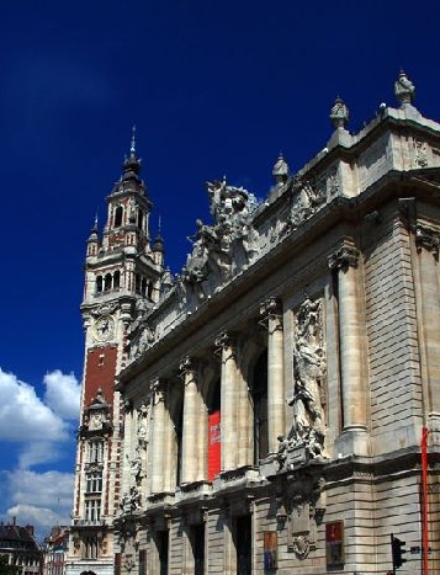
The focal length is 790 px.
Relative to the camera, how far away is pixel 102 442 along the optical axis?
76.2 m

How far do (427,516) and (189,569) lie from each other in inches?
812

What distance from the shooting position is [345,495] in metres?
30.4

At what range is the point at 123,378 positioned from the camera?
6050 cm

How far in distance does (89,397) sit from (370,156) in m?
51.1

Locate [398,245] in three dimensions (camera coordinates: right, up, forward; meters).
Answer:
(7.13, 1.67, 31.68)

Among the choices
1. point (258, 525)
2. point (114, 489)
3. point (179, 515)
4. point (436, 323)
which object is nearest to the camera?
point (436, 323)

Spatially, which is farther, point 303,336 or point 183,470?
point 183,470

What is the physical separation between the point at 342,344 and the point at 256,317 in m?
8.80

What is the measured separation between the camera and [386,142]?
33776mm

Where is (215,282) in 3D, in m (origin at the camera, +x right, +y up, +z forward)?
(-0.29, 0.28, 46.37)

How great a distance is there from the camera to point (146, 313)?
60789 mm

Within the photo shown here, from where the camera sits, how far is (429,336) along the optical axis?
99.5 ft

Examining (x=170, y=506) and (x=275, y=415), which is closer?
(x=275, y=415)

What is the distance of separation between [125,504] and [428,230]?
3166 cm

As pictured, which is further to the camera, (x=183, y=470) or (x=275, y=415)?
(x=183, y=470)

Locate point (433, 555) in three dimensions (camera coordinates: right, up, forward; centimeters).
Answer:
(736, -927, 2692)

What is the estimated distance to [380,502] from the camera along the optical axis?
97.8ft

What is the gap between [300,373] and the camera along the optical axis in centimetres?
3452

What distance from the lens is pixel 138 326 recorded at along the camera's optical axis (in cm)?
6055

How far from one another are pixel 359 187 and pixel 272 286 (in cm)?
718

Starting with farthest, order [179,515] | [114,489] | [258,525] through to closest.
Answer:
[114,489], [179,515], [258,525]

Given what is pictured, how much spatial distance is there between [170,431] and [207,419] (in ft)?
19.4
